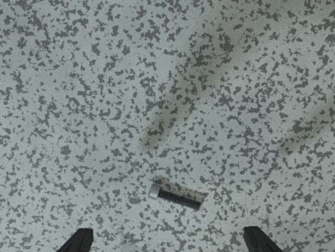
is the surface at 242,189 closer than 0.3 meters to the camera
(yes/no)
Yes
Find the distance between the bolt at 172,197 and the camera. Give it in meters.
Approximately 0.176 meters.
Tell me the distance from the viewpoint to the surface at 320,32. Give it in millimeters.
Somewhere near 160 millimeters.
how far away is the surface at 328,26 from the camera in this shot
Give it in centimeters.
Roughly 16.0 centimeters from the viewpoint.
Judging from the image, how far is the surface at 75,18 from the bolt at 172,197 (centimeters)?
It's about 10.3 centimeters.
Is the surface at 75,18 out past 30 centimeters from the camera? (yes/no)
No
